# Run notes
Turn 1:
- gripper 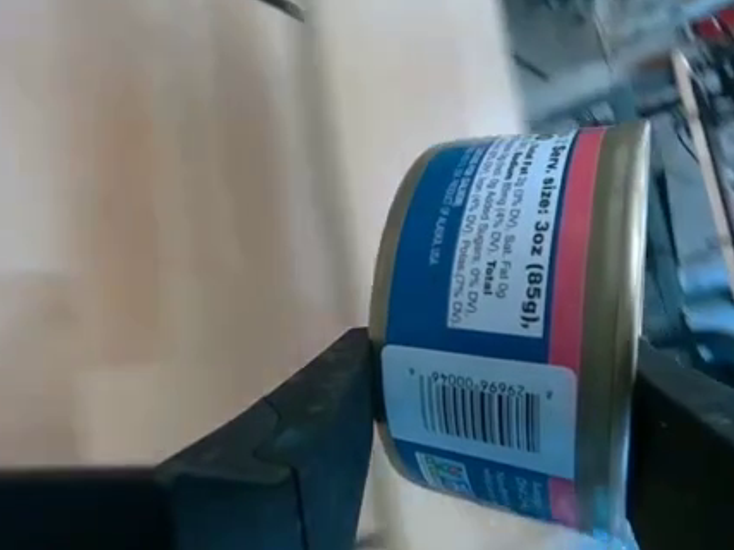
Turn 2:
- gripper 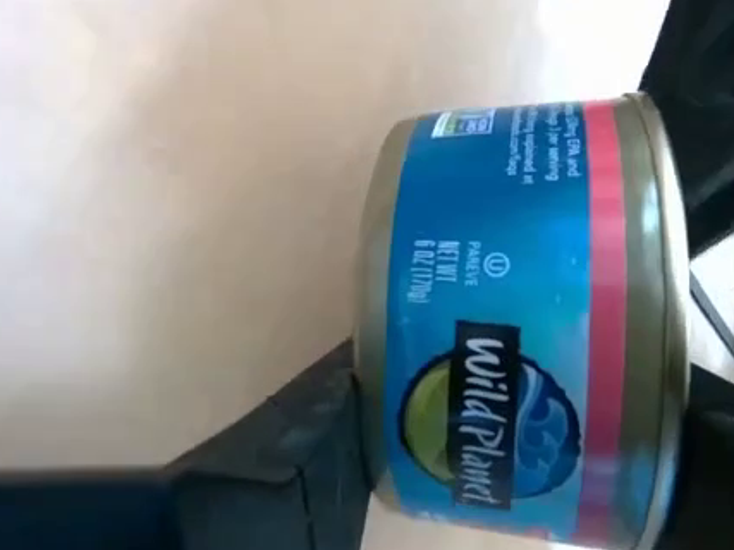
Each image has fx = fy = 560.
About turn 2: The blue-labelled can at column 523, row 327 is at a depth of 74 millimeters.
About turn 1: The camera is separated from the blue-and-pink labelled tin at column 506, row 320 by 85 millimeters.
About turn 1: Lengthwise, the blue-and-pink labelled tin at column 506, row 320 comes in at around 66 millimeters.
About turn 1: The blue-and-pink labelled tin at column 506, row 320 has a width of 43 millimeters.
